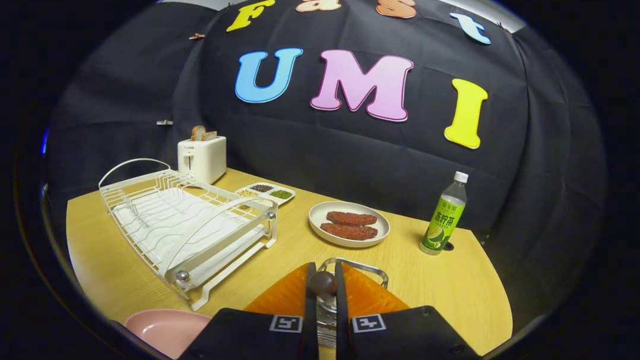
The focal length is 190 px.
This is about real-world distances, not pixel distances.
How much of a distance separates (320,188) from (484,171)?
64.2 cm

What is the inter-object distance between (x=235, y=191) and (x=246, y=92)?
495 millimetres

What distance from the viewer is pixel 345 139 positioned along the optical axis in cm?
64.1

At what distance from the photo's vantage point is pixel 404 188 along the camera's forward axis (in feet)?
2.052

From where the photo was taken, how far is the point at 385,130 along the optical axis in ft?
1.966

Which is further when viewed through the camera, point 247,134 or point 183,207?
point 247,134

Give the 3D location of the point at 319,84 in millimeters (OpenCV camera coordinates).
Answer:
(-5, -392, 614)

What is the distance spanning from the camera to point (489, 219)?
574 millimetres

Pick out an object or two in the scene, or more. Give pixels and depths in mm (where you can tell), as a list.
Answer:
- green-labelled bottle (444, 217): 334 mm
- spoon (323, 284)
- white wire dish rack (180, 225)
- pink plate (164, 328)
- white toaster (202, 157): 502 mm

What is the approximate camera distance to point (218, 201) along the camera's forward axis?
1.550 ft

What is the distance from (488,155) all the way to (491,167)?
0.181 feet

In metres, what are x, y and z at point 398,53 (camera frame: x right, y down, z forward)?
(0.275, -0.528, 0.514)

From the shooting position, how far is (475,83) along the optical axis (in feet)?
1.504

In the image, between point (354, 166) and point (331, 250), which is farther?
point (354, 166)

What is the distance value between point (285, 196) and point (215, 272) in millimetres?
352

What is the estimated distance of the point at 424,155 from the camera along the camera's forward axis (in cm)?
58.5

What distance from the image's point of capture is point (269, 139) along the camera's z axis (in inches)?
28.26

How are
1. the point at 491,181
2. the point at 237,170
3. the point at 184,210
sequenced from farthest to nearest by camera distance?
the point at 237,170 → the point at 491,181 → the point at 184,210
